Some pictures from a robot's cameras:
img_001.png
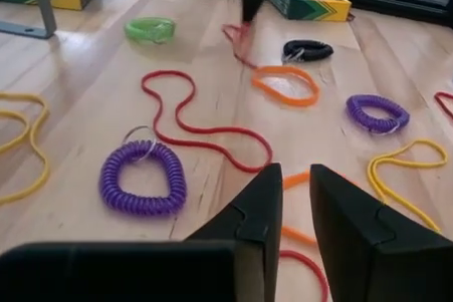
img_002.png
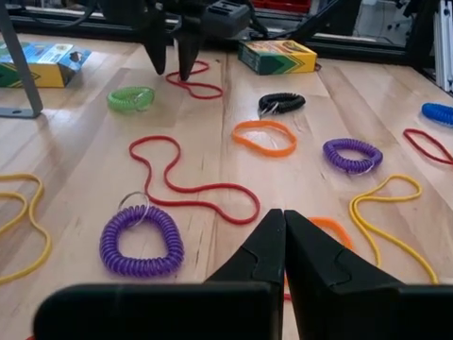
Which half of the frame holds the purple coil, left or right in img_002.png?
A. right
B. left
B
